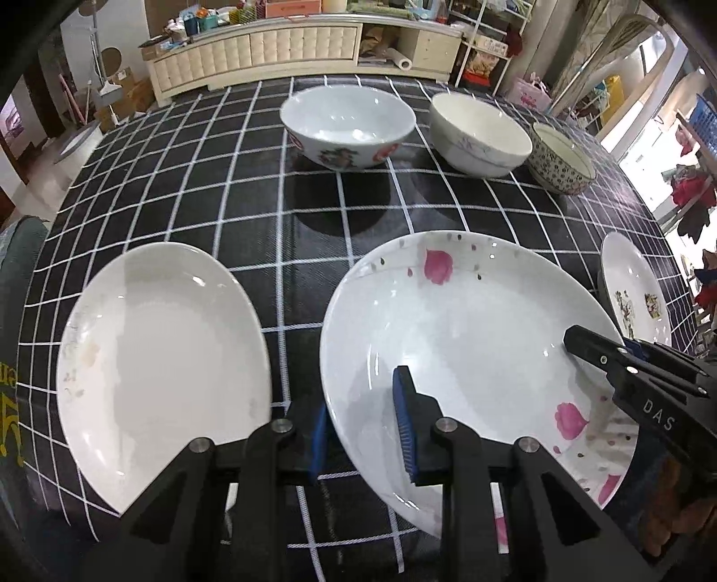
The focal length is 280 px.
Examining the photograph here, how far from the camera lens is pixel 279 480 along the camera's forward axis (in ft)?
0.193

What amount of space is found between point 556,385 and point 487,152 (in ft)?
0.625

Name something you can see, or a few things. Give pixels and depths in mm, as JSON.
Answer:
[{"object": "worktop", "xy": [278, 211], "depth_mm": 200}, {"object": "petal plate", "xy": [466, 340], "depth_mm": 155}, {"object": "plain plate", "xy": [157, 367], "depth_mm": 133}]

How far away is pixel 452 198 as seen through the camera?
0.743 ft

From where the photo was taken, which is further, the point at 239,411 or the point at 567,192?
the point at 567,192

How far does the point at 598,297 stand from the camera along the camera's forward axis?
0.685 feet

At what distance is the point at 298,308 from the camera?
0.171 metres

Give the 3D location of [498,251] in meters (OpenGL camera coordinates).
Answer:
(0.090, 0.033, -0.164)

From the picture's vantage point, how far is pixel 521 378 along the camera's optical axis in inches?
5.85

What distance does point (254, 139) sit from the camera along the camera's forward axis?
9.31 inches

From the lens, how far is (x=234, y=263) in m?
0.178

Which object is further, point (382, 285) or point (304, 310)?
point (304, 310)

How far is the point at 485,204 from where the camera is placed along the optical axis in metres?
0.230

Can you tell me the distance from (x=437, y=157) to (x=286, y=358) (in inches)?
9.43

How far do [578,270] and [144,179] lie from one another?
1.541ft

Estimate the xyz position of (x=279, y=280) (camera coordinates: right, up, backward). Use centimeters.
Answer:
(-5.5, 1.3, -17.7)

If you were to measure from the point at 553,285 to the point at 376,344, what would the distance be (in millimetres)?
133

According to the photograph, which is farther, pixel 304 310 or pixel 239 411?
pixel 304 310
